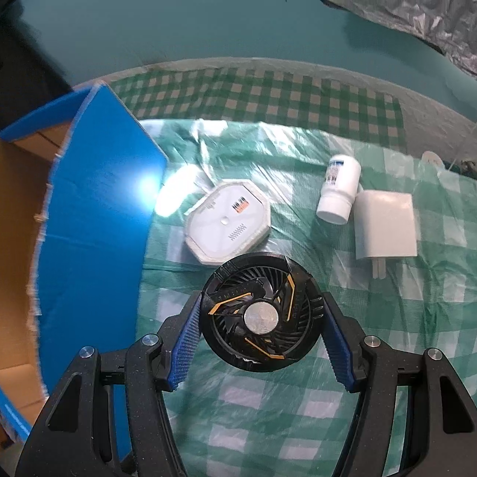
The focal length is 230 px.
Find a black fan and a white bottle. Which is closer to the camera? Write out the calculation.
Black fan: pixel (261, 318), depth ≈ 9.8 cm
White bottle: pixel (338, 194), depth ≈ 15.5 cm
Compare the depths: 9.8 < 15.5
Closer to the camera: black fan
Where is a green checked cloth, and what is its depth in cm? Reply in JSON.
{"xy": [436, 296], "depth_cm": 15.9}
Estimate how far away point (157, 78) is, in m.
0.62
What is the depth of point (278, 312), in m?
0.10
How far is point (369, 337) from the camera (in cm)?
7.6
